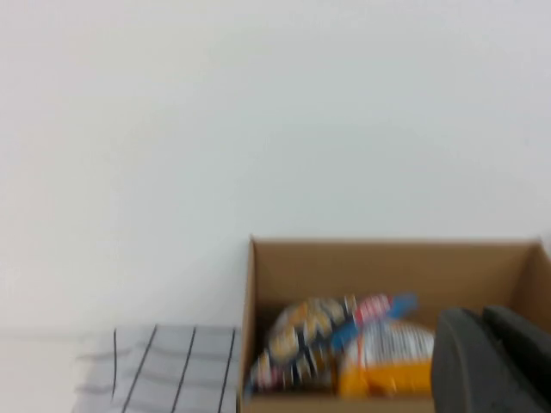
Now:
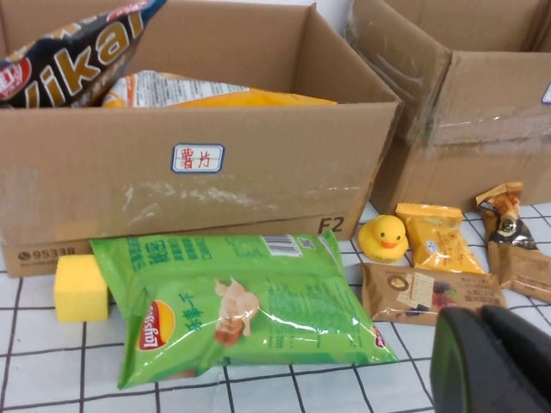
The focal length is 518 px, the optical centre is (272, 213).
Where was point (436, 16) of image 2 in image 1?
out of view
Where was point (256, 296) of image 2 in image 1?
out of view
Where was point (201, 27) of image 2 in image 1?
[422, 263]
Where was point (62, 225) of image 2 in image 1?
out of view
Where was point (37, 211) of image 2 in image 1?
out of view
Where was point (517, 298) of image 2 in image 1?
out of view
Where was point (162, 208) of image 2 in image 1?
out of view
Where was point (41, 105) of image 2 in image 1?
[293, 383]
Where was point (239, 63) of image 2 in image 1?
[457, 289]
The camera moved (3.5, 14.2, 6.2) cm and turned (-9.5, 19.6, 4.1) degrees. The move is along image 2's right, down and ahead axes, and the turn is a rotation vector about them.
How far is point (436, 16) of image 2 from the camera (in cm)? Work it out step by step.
In image 1: out of view, so can't triangulate
Estimated depth ≈ 60.4 cm
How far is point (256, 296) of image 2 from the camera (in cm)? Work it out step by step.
In image 1: out of view, so can't triangulate
Estimated depth ≈ 36.0 cm
